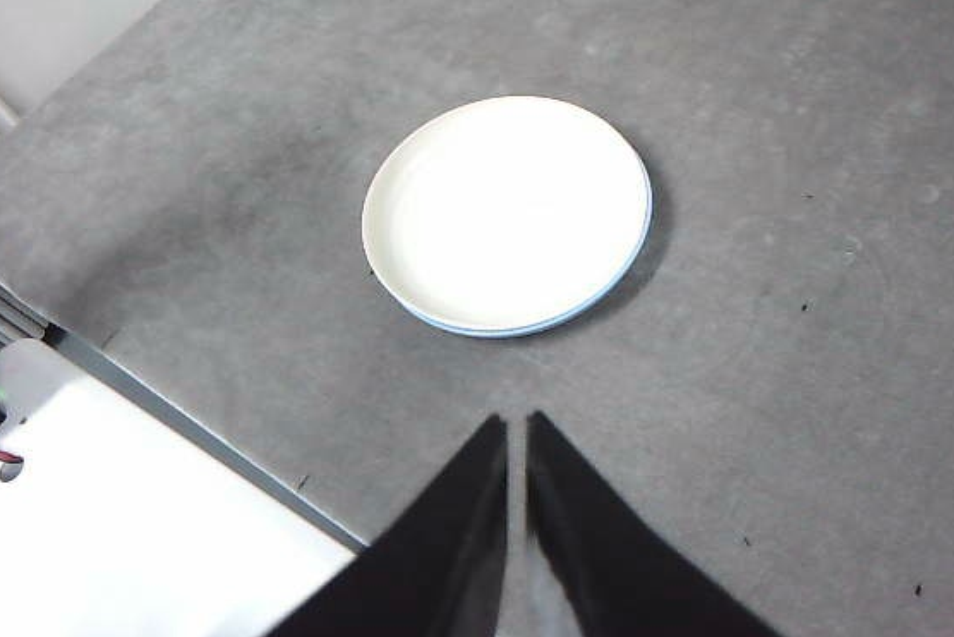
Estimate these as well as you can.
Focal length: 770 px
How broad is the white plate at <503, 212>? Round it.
About 20 centimeters
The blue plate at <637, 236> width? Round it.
About 20 centimeters
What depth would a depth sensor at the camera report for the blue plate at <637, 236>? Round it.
About 50 centimeters
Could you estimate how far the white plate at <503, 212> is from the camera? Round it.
About 56 centimeters
